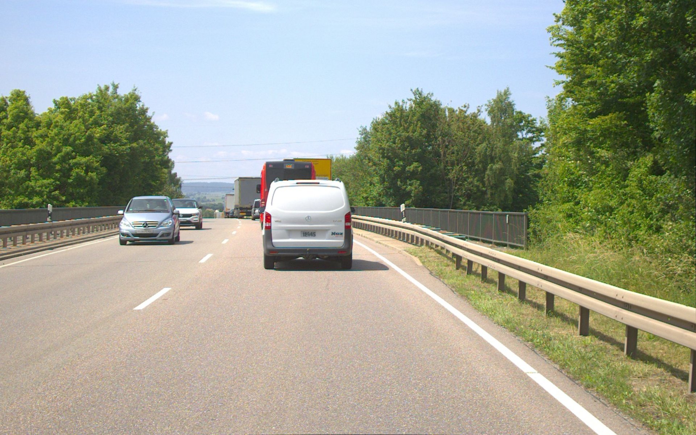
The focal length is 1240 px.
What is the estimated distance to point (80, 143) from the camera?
7423cm

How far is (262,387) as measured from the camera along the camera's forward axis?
991 cm

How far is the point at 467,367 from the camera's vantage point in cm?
1115

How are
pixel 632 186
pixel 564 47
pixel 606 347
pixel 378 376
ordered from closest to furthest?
pixel 378 376 < pixel 606 347 < pixel 632 186 < pixel 564 47

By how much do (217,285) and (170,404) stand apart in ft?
39.2

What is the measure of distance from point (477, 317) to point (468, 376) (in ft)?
17.6

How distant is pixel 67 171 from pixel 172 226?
3330 cm

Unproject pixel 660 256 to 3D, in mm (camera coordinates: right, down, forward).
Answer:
(5117, 699, 20193)

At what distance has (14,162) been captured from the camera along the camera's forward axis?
71.3m

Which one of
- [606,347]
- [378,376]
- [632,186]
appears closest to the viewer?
[378,376]

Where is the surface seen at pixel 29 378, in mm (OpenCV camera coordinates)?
(-2601, 1358, 10228)

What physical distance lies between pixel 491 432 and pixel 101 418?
2666 millimetres

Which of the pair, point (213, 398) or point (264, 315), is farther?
point (264, 315)

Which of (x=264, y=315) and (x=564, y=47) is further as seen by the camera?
(x=564, y=47)

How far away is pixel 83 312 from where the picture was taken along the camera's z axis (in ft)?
53.5

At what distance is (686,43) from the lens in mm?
17500

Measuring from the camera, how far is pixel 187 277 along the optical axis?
23320mm

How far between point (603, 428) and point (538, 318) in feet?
23.8

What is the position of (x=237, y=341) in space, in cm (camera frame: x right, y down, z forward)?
(-114, 135, 1314)

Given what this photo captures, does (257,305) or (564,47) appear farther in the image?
(564,47)

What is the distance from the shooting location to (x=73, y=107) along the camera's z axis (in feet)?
258

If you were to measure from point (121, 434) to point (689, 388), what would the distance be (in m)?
4.58

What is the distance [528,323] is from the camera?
14.5 m
